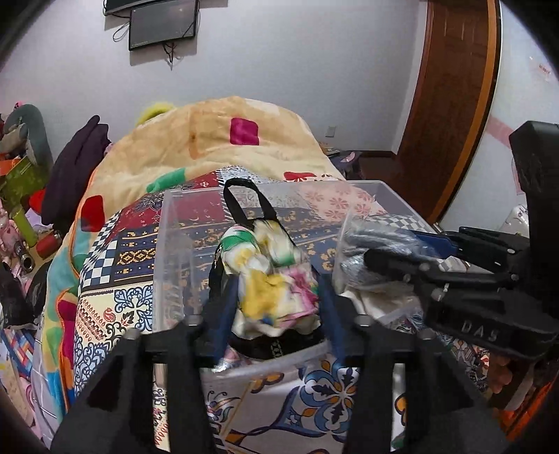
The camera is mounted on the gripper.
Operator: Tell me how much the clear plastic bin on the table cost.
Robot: I can't tell the bin's price from this photo.
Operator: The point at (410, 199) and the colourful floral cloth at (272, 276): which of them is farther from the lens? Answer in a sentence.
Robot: Out of the point at (410, 199) and the colourful floral cloth at (272, 276), the one further from the camera is the point at (410, 199).
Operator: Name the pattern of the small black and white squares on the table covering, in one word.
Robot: Checkered
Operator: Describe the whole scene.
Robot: A clear plastic bin sits on a table with a colourful patterned covering, and it holds a bag with black handles and some crinkly clear plastic. A black gripper reaches in from the right, and dark, blurry gripper parts show along the bottom edge. Behind the table are a pale wall, a brown door and a heap of multicoloured fabric.
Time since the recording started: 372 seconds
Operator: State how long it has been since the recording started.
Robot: 372 seconds
